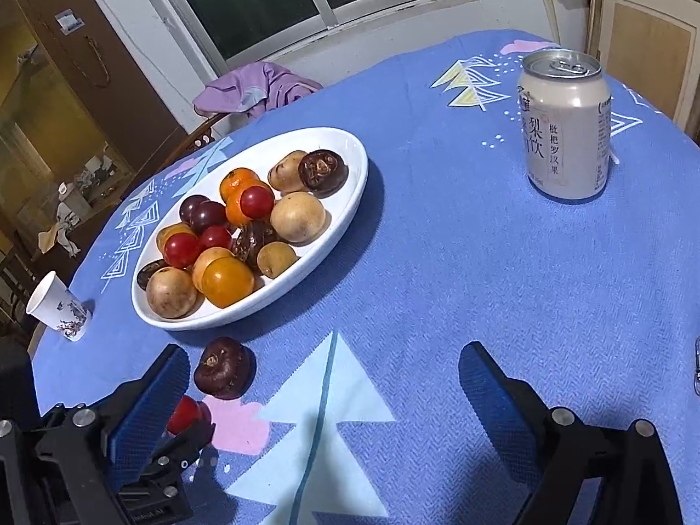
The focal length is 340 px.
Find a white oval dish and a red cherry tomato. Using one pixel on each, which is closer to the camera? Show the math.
White oval dish: pixel (261, 158), depth ≈ 38.7 cm
Red cherry tomato: pixel (257, 200), depth ≈ 26.0 cm
Compare the depths: 26.0 < 38.7
Closer: red cherry tomato
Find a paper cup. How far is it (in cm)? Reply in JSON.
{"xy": [53, 304], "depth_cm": 32.7}
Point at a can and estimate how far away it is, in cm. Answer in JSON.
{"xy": [565, 98], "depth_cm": 13.9}
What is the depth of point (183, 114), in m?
1.372
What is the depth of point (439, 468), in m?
0.127
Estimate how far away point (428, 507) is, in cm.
11.5
